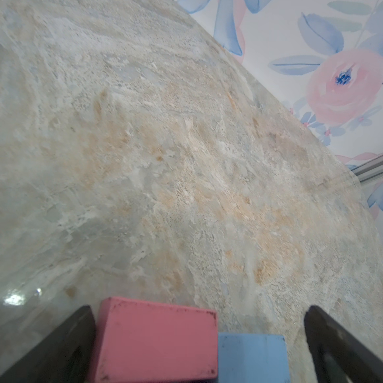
<question>How far ahead along the tool axis is the light blue block at 252,357 from the TCP? Round it.</question>
<answer>1 centimeter</answer>
<question>hand lined up w/ the light blue block at 252,357 to within 4.6 centimeters?
Options: No | Yes</question>
<answer>No</answer>
<question>the pink block at 157,340 relative to the jaws, all three axes please
Options: left 2 centimeters, down 2 centimeters, back 0 centimeters | right 2 centimeters, down 2 centimeters, back 0 centimeters</question>
<answer>left 2 centimeters, down 2 centimeters, back 0 centimeters</answer>
